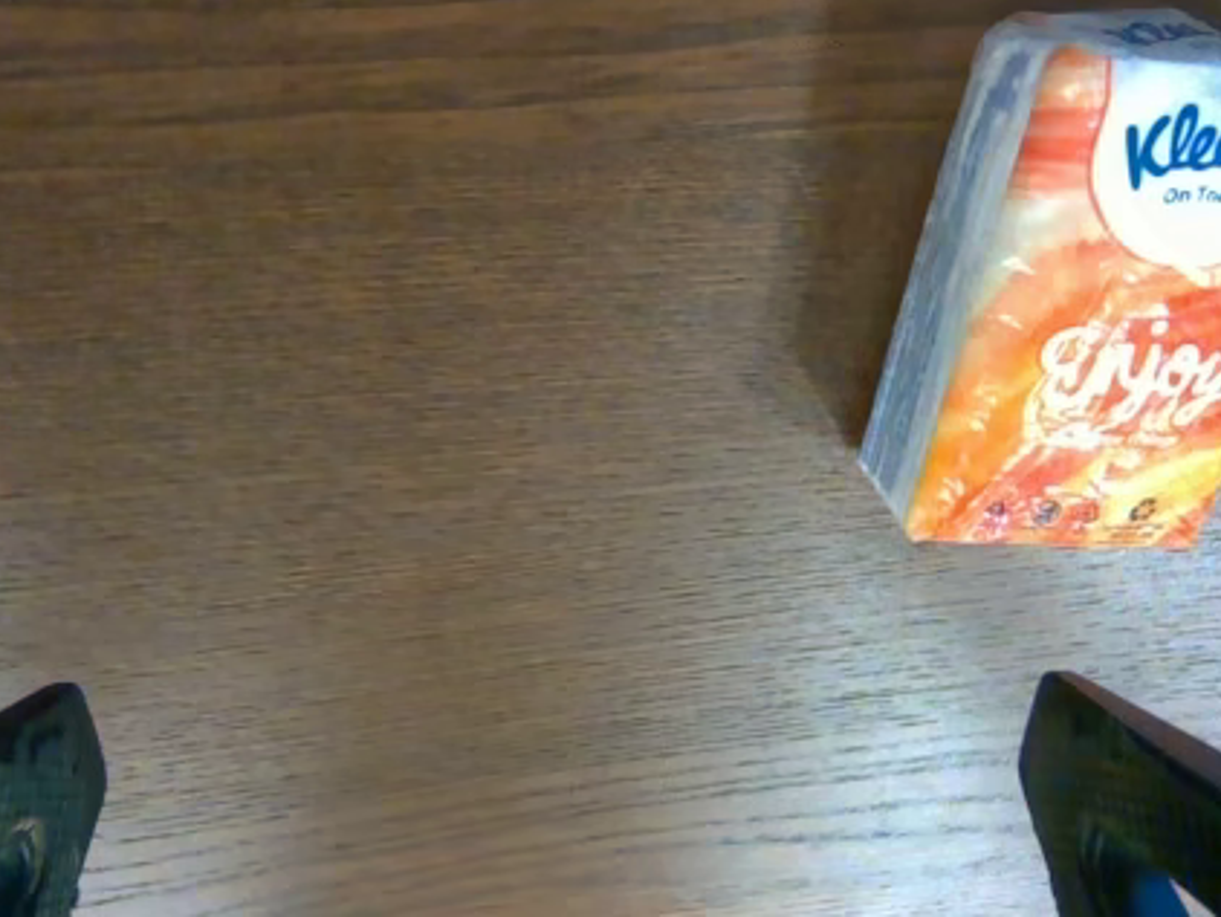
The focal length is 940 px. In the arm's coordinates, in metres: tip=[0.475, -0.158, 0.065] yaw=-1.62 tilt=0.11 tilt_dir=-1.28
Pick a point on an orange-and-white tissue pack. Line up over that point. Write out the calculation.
Orange-and-white tissue pack: at (1167, 148)
Where the gripper would land: (522, 428)
Error right in the picture: about 0.081 m
Error up in the picture: about 0.050 m
Picture right, in the arm's axes = (cos(yaw), sin(yaw)) = (cos(-1.62), sin(-1.62)) = (-0.049, -0.999)
Picture up, in the arm's axes = (-sin(yaw), cos(yaw)) = (0.999, -0.049)
Move = error right * picture right + error up * picture up = 0.081 * (-0.049, -0.999) + 0.050 * (0.999, -0.049) = (0.046, -0.083) m
Target = tip + move = (0.475, -0.158) + (0.046, -0.083) = (0.521, -0.241) m
Length of the move = sqrt(0.046^2 + (-0.083)^2) = 0.095 m
Lined up before moving (within 0.02 m)? 0.095 >= 0.02, so no
